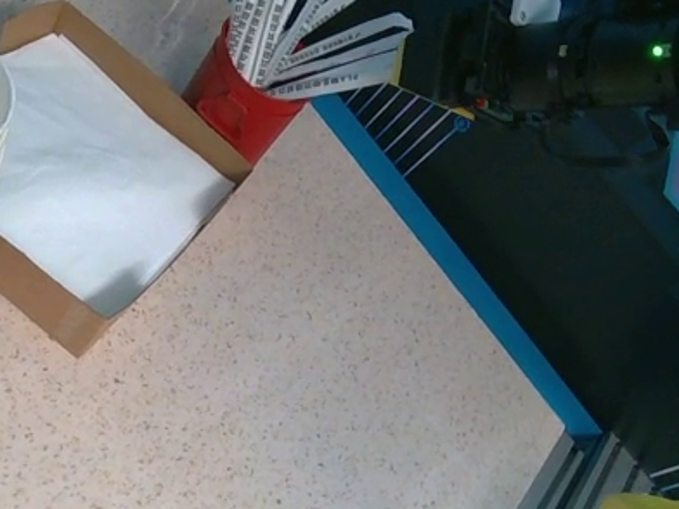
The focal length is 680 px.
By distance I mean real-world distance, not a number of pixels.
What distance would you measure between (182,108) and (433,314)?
0.319 meters

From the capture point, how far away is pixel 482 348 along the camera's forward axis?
70.8cm

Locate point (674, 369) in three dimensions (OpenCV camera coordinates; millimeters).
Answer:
(334, 116, 705)

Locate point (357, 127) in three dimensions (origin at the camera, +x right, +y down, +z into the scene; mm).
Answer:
(19, -148, 802)

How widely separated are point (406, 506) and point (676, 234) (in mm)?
364

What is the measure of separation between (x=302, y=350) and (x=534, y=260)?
314 mm

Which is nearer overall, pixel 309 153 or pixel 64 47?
pixel 64 47

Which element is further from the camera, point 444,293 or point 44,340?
point 444,293

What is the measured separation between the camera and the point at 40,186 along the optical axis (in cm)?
45.6

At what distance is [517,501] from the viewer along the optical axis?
2.031 feet

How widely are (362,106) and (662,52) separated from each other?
44.9cm

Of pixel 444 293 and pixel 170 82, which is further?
pixel 444 293

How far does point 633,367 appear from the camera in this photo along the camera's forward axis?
72.9 cm

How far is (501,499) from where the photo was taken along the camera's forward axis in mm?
608

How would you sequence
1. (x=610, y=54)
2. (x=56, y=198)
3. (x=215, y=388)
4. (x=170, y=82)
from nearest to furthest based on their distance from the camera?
1. (x=610, y=54)
2. (x=56, y=198)
3. (x=215, y=388)
4. (x=170, y=82)

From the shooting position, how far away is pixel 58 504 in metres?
0.383

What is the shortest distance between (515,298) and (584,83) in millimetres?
390

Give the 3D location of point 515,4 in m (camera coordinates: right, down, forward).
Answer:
(0.113, -0.162, 0.455)

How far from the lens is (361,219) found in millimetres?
703

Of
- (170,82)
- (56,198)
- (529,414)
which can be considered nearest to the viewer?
(56,198)

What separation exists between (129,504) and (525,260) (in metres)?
0.503

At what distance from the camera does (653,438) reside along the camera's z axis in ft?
2.427

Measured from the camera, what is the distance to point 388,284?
67.4 cm
